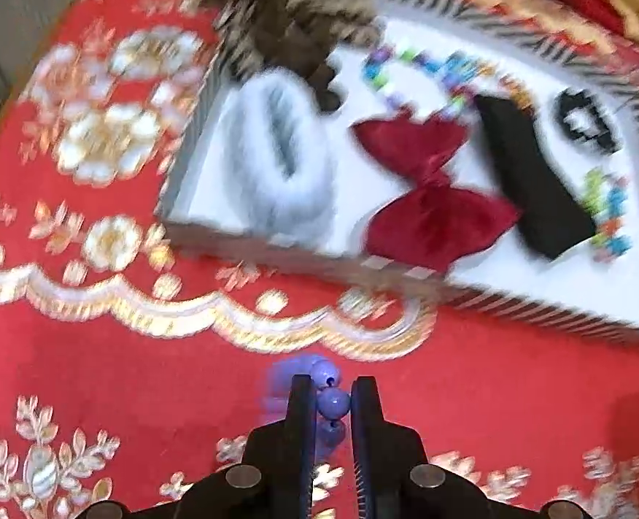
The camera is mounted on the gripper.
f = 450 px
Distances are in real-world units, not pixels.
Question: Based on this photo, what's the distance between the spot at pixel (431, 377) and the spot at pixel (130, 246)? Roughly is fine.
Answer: 0.17 m.

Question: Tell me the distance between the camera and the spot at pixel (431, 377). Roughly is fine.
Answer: 0.22 m.

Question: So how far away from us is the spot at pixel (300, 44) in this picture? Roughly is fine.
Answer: 0.25 m.

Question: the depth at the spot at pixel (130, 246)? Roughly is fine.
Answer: 0.21 m.

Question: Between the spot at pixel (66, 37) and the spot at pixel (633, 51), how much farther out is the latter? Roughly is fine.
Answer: 0.15 m.

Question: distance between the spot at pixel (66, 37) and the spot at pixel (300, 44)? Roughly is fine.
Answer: 0.16 m.

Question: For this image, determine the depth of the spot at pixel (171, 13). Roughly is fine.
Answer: 0.28 m.

